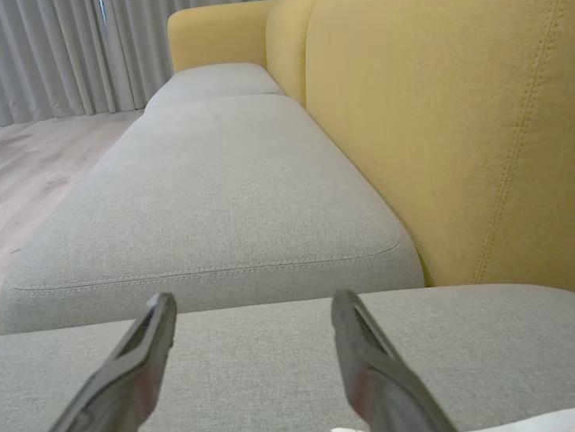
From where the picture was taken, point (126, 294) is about 442mm away.
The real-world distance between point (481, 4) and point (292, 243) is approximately 317mm.
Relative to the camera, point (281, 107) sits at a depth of 1200mm.
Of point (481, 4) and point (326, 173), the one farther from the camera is point (326, 173).
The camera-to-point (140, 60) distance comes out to 3228mm.
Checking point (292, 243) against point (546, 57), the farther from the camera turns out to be point (292, 243).
